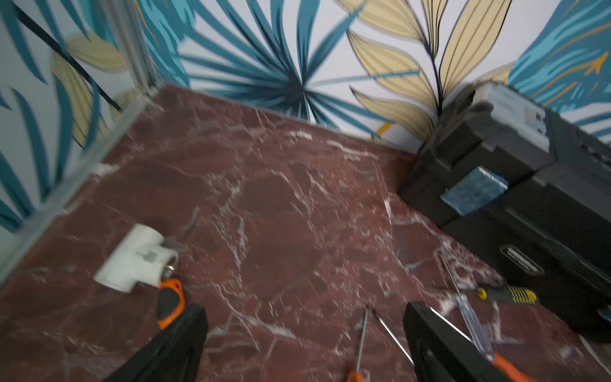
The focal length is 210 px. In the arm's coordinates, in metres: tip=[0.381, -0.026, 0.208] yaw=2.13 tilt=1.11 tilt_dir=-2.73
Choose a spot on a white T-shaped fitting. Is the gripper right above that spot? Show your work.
White T-shaped fitting: pixel (137, 261)
Going straight down, the gripper lands at: (256, 337)
Offset right in the picture ≈ -0.137 m
Offset up in the picture ≈ 0.061 m
Picture right, in the arm's axes = (cos(yaw), sin(yaw)) = (cos(2.13), sin(2.13)) = (-0.531, 0.848)
Picture up, in the arm's axes = (-sin(yaw), cos(yaw)) = (-0.848, -0.531)
Move = offset right · picture right + offset up · picture up = -0.137 · (-0.531, 0.848) + 0.061 · (-0.848, -0.531) = (0.021, -0.149) m
Target = tip + move = (0.381, -0.026) + (0.021, -0.149) = (0.402, -0.175) m
Distance to move = √(0.021² + (-0.149)²) = 0.150 m
Lined up (within 0.02 m)? 0.150 ≥ 0.02, so no
